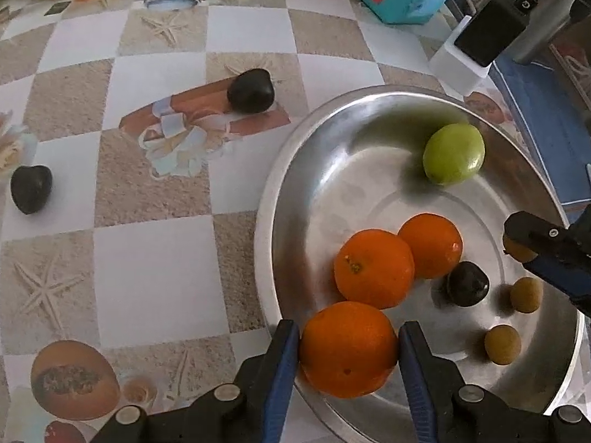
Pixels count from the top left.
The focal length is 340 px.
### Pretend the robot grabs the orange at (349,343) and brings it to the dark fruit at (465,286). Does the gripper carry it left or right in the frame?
Right

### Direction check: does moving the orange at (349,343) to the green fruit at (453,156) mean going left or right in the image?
Right

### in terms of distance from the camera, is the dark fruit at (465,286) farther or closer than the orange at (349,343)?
Farther

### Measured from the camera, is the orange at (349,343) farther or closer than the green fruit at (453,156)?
Closer

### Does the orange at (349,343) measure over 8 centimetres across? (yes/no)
No

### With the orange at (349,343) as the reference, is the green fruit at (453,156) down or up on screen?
Up

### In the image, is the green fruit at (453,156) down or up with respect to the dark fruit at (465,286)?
Up

